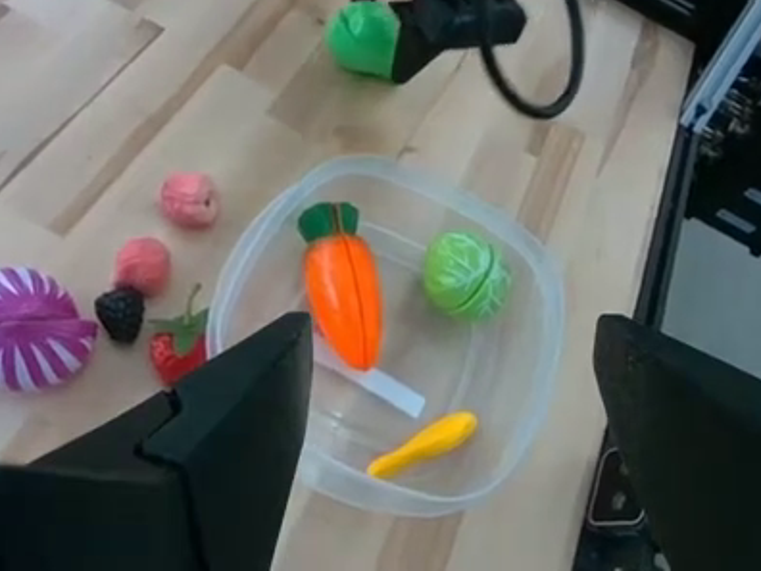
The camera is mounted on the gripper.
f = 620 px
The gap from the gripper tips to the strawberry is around 22 cm.
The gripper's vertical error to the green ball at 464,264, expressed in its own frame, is 8 cm down.
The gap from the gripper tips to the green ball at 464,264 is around 23 cm.
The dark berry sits 24 cm from the gripper's fingertips.
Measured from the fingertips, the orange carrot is 22 cm away.
